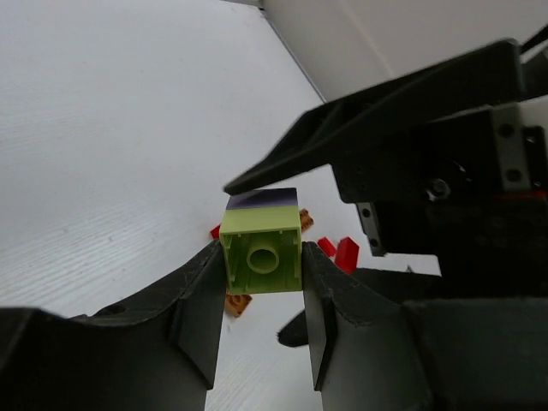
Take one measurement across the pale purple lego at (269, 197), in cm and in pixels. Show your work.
Real size ≈ 3.1 cm
Edge pixels: (229, 200), (296, 196)
Apparent size = √((296 − 229)² + (200 − 196)²) = 67 px
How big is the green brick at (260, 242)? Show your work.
Real size ≈ 3.6 cm
Edge pixels: (258, 207), (264, 292)
Apparent size = √((264 − 258)² + (292 − 207)²) = 85 px
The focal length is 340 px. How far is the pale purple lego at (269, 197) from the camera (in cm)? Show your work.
Distance = focal length × real size ÷ apparent size = 340 × 3.1 ÷ 67 = 15.7 cm
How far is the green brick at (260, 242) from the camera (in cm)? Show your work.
Distance = focal length × real size ÷ apparent size = 340 × 3.6 ÷ 85 = 14.4 cm
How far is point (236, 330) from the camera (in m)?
0.392
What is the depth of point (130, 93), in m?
0.439
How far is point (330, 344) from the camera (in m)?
0.071
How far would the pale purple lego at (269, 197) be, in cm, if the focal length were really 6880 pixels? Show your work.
Distance = focal length × real size ÷ apparent size = 6880 × 3.1 ÷ 67 = 318.3 cm
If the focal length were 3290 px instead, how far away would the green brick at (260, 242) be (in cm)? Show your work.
Distance = focal length × real size ÷ apparent size = 3290 × 3.6 ÷ 85 = 139.3 cm
